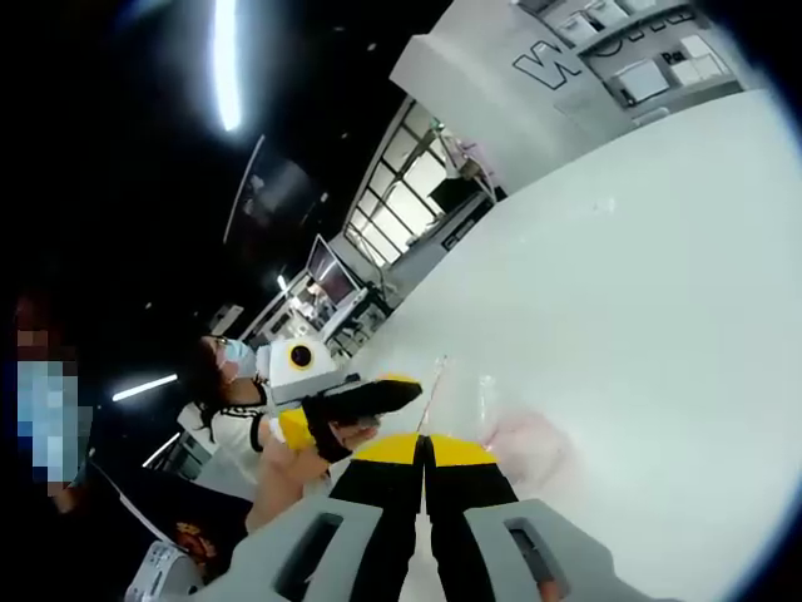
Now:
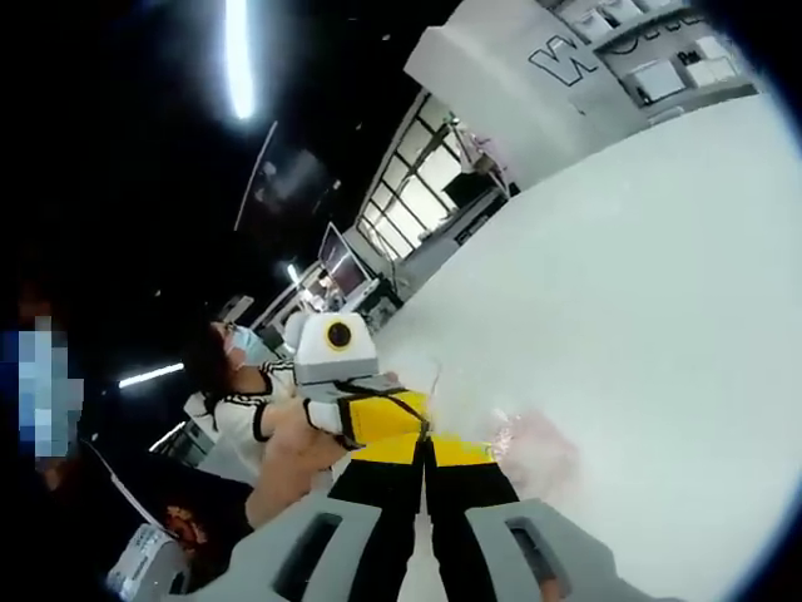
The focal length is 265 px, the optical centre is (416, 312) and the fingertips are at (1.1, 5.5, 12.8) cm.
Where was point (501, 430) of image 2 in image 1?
[499, 430]
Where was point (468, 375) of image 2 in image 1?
[459, 380]
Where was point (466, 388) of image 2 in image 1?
[459, 392]
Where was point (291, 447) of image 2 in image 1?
[281, 458]
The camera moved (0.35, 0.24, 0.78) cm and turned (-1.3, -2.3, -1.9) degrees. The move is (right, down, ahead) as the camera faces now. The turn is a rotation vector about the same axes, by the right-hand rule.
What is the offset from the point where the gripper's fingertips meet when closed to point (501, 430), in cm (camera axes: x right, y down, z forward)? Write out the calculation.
In image 1: (499, 430)
Lens distortion: too large to triangulate
Depth by eye ≈ 19.4 cm
Right of the camera ≈ 7.0 cm
Down from the camera ≈ 9.7 cm
From the fingertips = (right, down, depth) − fingertips = (7.0, 9.7, 19.4) − (1.1, 5.5, 12.8) = (5.9, 4.2, 6.6) cm
Would closing now pinch that exact spot? no
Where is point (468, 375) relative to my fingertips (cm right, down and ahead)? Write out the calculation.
In image 1: (459, 380)
Lens distortion: small
Corrected for the turn = (459, 380) rotated by (1.3, 2.3, 1.9) degrees = (468, 376)
Shift in y = 376 − 375 = 1 px, too small to triangulate
Depth by eye ≈ 30.2 cm
Right of the camera ≈ 6.1 cm
Down from the camera ≈ 7.4 cm
From the fingertips = (right, down, depth) − fingertips = (6.1, 7.4, 30.2) − (1.1, 5.5, 12.8) = (5.0, 1.9, 17.4) cm
Would closing now pinch that exact spot? no
